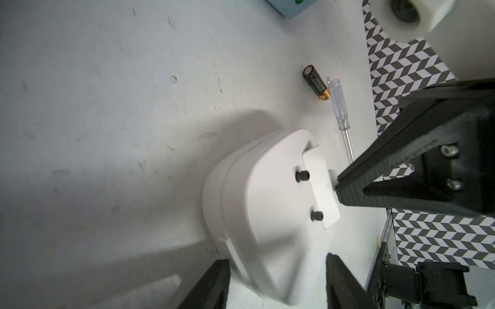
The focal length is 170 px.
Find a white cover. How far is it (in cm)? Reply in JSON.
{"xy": [321, 192], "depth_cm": 12.7}
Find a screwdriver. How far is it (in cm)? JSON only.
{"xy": [339, 106], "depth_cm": 27.3}
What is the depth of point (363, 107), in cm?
44.2
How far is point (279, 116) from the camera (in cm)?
16.9
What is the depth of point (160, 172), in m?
0.09
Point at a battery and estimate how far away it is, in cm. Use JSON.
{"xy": [316, 86], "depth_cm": 21.4}
